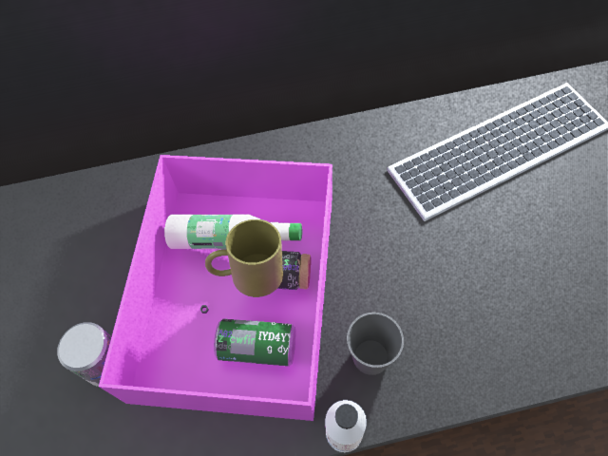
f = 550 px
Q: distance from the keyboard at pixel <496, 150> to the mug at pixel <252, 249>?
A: 51.7 cm
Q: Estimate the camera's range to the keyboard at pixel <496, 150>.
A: 106.7 cm
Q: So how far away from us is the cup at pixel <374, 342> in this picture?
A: 91.1 cm
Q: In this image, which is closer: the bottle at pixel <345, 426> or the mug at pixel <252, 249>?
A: The bottle
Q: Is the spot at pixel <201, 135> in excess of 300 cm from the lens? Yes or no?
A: No
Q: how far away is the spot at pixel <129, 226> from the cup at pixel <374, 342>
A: 50.0 cm
